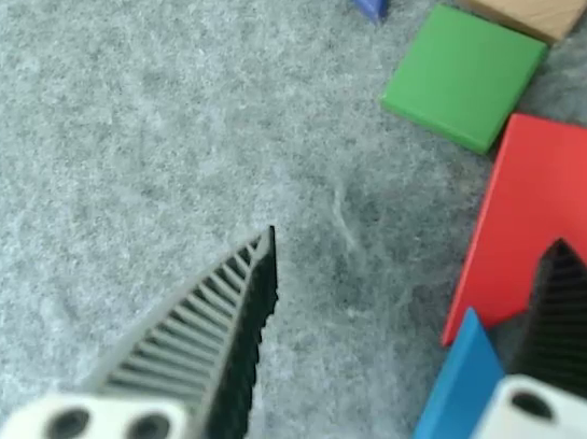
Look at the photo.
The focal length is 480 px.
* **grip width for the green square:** 3.4 cm
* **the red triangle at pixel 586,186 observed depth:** 12.8 cm
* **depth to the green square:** 14.1 cm
